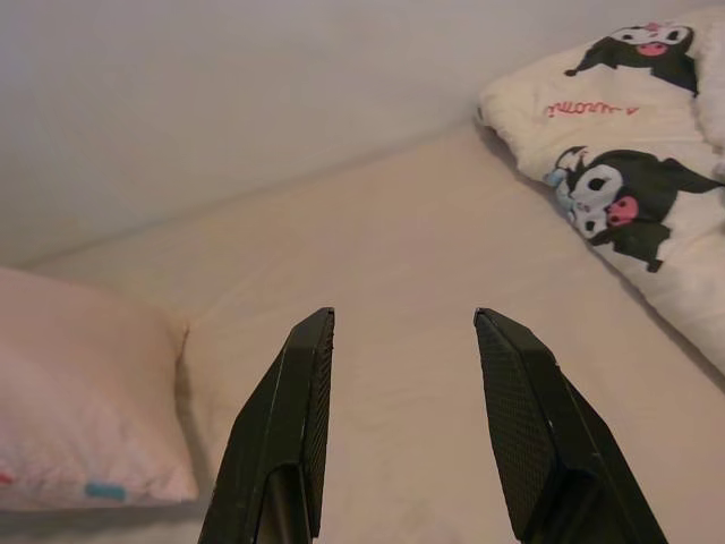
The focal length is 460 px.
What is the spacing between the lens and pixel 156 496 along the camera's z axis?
399 mm

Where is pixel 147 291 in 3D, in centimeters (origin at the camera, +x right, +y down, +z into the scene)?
(-37.2, 4.6, 79.9)

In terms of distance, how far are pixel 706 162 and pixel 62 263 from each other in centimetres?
113.9

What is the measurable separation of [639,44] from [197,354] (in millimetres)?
862

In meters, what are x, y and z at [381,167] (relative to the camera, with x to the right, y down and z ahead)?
(0.040, -0.194, 0.905)

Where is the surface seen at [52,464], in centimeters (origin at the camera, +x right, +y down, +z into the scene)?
(-26.5, 17.1, 39.4)

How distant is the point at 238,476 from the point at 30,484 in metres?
0.439

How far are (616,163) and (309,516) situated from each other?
2.011ft

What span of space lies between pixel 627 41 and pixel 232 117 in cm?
71.0

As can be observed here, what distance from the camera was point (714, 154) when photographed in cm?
54.9

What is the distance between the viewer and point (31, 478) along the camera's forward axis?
386mm

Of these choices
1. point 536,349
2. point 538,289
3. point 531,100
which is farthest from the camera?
point 531,100

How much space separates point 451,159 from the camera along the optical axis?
859mm

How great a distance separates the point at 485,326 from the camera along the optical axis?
0.366 ft

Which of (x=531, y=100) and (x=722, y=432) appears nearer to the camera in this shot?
(x=722, y=432)

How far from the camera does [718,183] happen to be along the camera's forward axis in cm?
51.6

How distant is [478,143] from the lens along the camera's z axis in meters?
0.878

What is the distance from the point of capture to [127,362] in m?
0.508

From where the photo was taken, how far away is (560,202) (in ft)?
2.163

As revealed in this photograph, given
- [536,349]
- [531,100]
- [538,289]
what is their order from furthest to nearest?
[531,100] > [538,289] > [536,349]

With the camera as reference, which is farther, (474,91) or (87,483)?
(474,91)

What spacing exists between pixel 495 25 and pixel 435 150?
0.814ft

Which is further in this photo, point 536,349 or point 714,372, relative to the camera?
point 714,372
